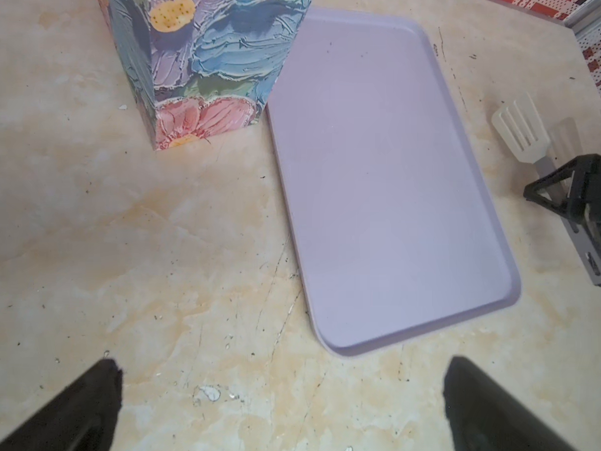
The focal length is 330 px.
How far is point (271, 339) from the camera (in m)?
0.289
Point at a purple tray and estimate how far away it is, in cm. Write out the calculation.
Pixel: (405, 257)
Opposite edges: (318, 8), (426, 332)
Size in pixels = √((426 - 318)² + (332 - 8)²) = 342 px
Real size ≈ 38.1 cm
Depth = focal length × real size / size in pixels = 330 × 38.1 / 342 = 36.8 cm
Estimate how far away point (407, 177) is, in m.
0.395
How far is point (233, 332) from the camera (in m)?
0.281
